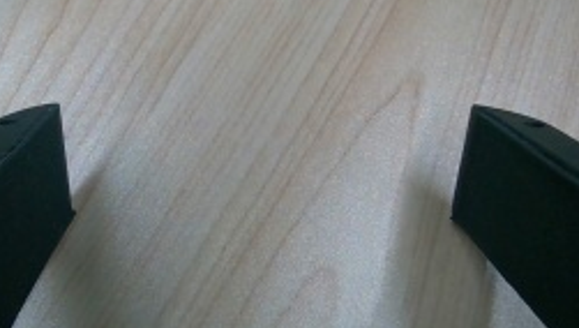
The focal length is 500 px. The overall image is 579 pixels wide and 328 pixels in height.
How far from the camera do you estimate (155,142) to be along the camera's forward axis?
0.11 meters

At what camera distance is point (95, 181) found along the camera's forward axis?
10.1 cm

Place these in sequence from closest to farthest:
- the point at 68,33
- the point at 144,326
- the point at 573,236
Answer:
1. the point at 573,236
2. the point at 144,326
3. the point at 68,33

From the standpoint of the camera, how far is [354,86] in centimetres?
11.7

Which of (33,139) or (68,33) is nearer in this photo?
(33,139)

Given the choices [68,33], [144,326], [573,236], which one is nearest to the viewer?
[573,236]

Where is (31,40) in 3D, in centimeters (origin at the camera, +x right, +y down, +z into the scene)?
(-6.2, -2.9, 11.1)

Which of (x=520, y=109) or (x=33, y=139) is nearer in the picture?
(x=33, y=139)

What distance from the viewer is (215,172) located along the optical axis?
105 mm

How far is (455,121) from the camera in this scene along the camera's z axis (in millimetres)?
117

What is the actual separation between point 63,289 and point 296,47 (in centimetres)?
7.4

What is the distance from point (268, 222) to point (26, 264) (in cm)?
4.6

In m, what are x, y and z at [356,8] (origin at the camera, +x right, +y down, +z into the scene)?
(0.016, -0.039, 0.126)

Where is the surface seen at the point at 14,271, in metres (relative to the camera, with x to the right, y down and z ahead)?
(-0.040, 0.016, 0.070)

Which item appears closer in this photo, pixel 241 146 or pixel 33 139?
pixel 33 139

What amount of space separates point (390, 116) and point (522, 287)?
4.6 cm

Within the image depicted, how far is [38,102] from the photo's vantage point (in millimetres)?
106

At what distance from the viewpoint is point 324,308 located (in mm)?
98

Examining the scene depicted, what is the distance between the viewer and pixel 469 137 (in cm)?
9.0

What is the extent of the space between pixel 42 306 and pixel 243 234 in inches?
1.59

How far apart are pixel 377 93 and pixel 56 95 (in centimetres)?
7.3

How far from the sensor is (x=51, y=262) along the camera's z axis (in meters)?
0.09
